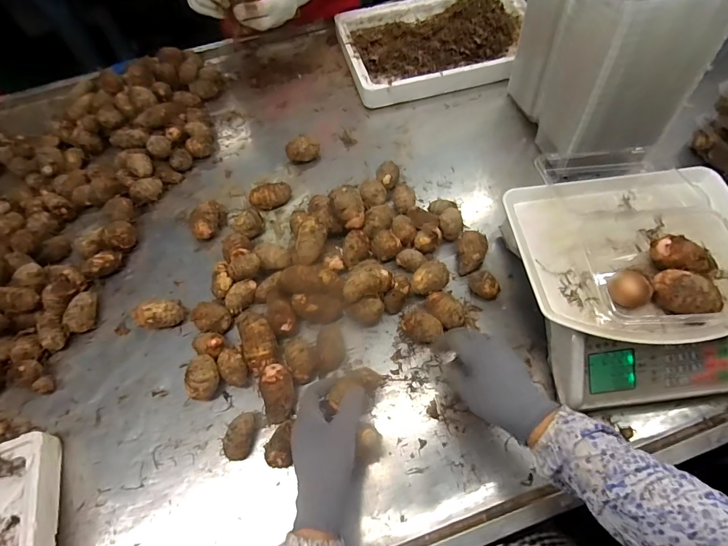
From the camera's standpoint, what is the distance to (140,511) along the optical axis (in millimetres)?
478

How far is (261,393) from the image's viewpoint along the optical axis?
0.50 metres

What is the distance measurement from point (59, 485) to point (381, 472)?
418 millimetres

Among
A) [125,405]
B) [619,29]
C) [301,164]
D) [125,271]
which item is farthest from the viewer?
[301,164]

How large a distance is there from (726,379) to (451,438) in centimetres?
35.9

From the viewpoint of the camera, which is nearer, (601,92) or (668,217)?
(668,217)

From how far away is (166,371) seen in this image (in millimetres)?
565

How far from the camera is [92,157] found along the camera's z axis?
2.601 feet

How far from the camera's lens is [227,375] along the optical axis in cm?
52.0

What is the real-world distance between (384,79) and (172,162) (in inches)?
19.04

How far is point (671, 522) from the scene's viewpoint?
11.89 inches

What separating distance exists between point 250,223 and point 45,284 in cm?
33.0

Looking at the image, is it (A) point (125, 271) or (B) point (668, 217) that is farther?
(A) point (125, 271)

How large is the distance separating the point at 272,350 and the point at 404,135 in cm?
51.2

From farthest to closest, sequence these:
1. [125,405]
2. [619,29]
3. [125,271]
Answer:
[125,271] > [125,405] > [619,29]

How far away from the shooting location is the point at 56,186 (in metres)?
0.72

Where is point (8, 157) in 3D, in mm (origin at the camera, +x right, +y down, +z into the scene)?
(-735, -239, 779)

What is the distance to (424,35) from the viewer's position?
2.756 ft

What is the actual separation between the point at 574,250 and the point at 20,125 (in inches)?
47.01

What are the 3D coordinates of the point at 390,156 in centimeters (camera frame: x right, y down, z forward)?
(5.4, -23.3, 75.4)

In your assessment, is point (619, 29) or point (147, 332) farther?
point (147, 332)

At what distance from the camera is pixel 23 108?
3.049ft

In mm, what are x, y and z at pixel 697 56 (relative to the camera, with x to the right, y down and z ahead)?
(468, -303, 528)
